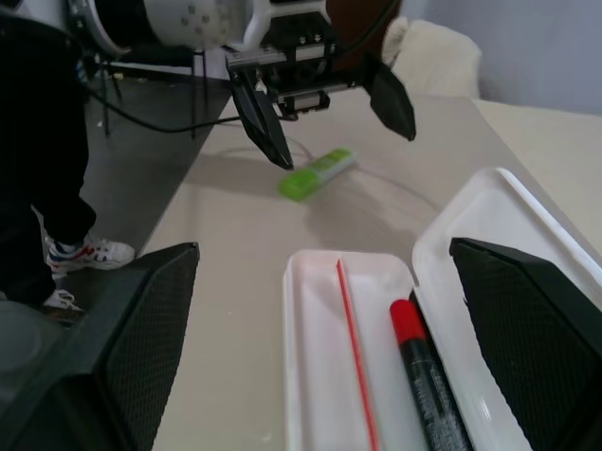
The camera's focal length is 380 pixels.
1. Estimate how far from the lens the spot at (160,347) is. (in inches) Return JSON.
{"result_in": 2.9}
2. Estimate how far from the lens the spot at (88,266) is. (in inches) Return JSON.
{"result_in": 47.4}
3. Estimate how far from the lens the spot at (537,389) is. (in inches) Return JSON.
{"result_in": 2.7}
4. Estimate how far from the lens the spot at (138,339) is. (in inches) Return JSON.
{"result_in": 2.5}
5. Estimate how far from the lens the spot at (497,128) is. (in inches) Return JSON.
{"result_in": 23.2}
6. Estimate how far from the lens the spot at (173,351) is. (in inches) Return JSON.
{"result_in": 3.2}
